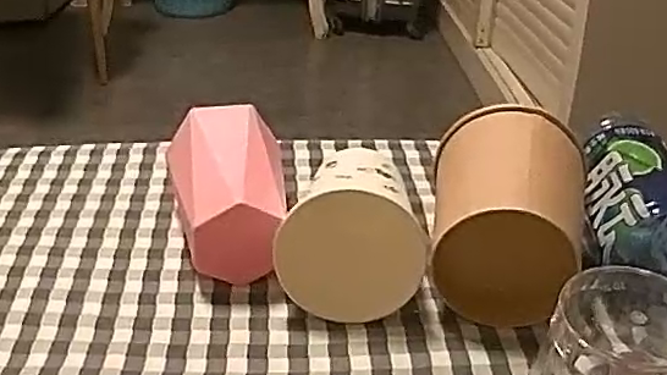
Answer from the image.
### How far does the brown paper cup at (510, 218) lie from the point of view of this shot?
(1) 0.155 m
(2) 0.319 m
2

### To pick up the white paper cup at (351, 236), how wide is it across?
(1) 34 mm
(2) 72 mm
2

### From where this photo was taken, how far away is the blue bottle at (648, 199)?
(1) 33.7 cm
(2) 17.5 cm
1

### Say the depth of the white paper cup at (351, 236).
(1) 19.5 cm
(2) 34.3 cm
2

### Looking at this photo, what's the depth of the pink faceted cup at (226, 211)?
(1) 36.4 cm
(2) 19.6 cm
1

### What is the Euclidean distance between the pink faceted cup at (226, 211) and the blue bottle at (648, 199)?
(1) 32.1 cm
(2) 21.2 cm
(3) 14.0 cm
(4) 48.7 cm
2

